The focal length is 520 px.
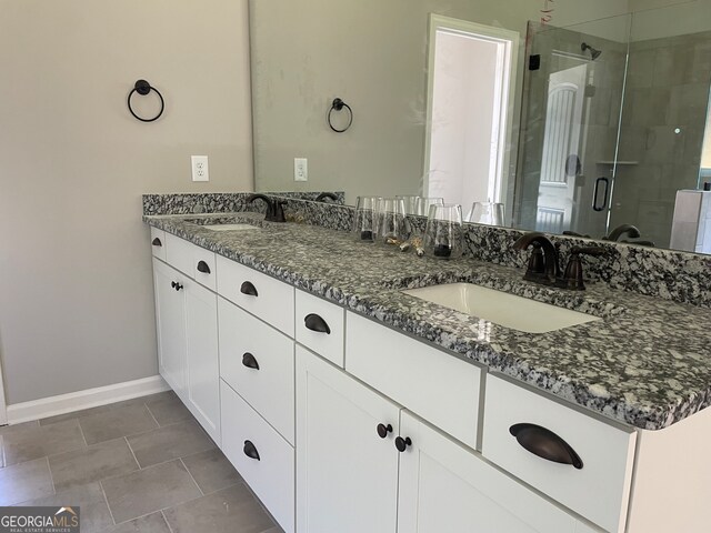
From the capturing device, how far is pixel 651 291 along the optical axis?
1164 millimetres

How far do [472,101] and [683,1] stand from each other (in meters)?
0.70

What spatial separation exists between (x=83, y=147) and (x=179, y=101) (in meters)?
0.49

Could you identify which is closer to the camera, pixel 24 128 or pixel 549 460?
pixel 549 460

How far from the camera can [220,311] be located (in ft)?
6.11

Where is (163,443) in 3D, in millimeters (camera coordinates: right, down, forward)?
(-815, 754, 2230)

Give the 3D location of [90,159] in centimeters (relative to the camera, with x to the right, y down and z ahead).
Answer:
(-119, -48, 235)

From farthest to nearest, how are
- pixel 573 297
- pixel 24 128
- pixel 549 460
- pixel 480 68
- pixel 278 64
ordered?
1. pixel 278 64
2. pixel 24 128
3. pixel 480 68
4. pixel 573 297
5. pixel 549 460

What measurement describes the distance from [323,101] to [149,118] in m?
0.82

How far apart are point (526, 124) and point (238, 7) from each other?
1775 millimetres

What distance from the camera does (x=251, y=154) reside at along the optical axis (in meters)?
2.80

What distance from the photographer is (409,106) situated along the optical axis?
2008 mm

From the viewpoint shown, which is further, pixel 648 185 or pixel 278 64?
pixel 278 64

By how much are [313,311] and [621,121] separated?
2.79 ft

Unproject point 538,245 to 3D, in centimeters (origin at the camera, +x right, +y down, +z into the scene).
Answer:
(45, -5, 128)

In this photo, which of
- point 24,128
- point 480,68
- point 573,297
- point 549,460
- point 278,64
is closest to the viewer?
point 549,460

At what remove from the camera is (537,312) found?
120cm

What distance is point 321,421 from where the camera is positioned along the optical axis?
1300mm

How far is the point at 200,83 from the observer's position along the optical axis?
8.43ft

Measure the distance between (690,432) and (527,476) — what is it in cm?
23

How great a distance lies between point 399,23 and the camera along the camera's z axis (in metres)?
2.03

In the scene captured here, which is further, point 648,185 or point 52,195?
point 52,195

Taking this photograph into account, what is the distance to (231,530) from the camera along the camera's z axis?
5.63 feet
